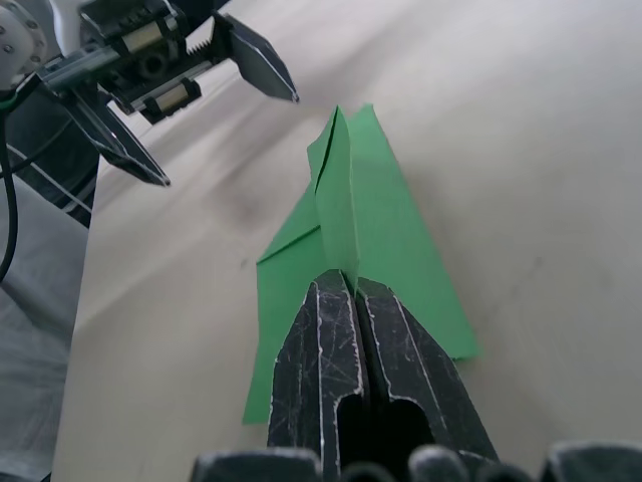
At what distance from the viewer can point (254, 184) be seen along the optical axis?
0.221m

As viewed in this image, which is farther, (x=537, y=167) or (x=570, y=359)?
(x=537, y=167)

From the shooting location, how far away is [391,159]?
0.168 metres

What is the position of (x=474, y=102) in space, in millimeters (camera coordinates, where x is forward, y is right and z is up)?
(164, 65, 57)

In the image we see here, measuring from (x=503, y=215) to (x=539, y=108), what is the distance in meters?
0.051

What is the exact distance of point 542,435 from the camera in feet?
0.281

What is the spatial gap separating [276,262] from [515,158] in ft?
0.326

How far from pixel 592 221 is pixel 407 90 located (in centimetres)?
11.8

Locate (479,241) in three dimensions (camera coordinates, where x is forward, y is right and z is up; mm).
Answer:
(121, 49, -1)

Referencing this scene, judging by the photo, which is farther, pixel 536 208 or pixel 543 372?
pixel 536 208

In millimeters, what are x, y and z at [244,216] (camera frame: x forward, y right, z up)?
(205, -40, 11)

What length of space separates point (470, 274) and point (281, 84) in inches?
5.54

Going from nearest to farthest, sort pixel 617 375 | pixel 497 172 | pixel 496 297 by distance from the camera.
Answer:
pixel 617 375 → pixel 496 297 → pixel 497 172

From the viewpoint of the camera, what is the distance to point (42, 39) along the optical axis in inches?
9.97

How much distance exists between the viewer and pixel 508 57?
0.561 ft

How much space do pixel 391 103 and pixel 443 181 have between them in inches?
2.76

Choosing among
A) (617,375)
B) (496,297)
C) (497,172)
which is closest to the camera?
(617,375)

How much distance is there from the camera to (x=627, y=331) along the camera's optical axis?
0.087 meters

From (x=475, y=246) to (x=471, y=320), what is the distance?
24mm

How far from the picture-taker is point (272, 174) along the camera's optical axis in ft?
0.711

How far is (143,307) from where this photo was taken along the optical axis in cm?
20.1

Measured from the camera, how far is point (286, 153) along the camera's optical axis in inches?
8.78
